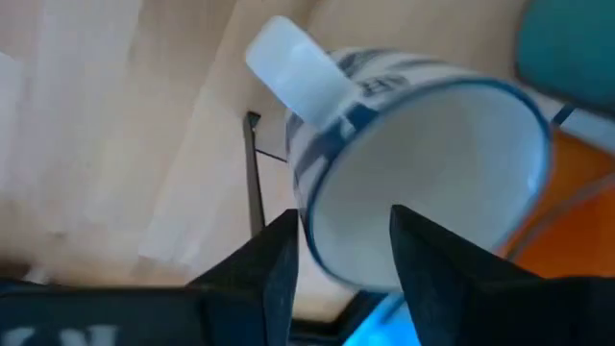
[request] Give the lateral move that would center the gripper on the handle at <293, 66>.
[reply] left by 0.6 inches
